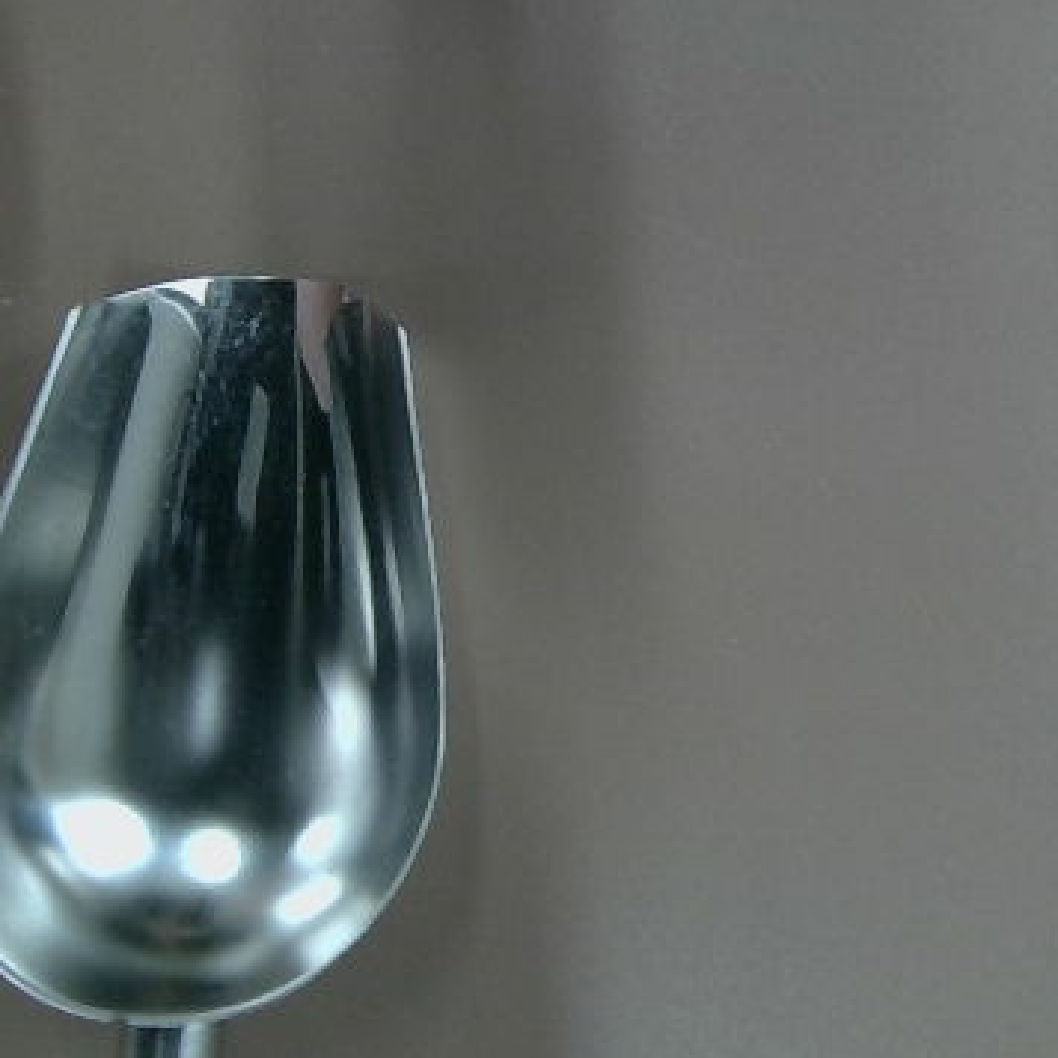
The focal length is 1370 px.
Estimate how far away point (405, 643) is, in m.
0.277
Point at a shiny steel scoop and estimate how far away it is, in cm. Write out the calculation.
Pixel: (191, 673)
Edges: (105, 1021), (321, 286)
Size in the image = sqrt((321 - 105)^2 + (1021 - 286)^2) = 766 px
Actual size: about 14.7 cm
Depth = focal length * actual size / size in the image = 1370 * 14.7 / 766 = 26.3 cm
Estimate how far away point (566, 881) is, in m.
0.297
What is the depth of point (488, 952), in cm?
29.5
